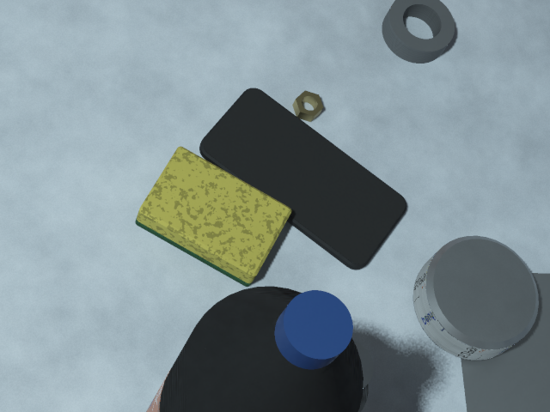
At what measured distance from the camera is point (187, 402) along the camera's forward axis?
1.790 feet

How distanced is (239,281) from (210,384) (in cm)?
28.8

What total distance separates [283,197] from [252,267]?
70mm

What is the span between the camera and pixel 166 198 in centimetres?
80.9

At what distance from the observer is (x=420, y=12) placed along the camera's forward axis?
0.94 metres

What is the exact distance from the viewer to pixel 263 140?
86.4cm

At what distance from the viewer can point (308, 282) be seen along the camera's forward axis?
83.7cm

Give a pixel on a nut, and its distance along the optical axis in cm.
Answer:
(309, 99), 89.1 cm

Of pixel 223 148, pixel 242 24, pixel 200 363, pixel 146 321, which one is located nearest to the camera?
pixel 200 363

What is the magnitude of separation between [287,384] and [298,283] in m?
0.33

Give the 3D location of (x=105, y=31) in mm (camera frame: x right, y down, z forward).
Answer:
(-127, -131, 879)

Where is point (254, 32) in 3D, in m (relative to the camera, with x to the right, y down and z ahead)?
(-0.016, -0.134, 0.909)

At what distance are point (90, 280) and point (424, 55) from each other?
319 mm

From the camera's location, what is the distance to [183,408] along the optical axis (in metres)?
0.56

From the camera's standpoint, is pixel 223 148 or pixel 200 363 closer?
pixel 200 363

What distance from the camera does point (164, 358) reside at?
791 millimetres

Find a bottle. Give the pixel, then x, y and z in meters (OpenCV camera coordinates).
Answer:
[267,357], at (-0.003, 0.065, 0.508)

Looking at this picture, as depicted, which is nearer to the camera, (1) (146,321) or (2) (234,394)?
(2) (234,394)

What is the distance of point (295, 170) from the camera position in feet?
2.82
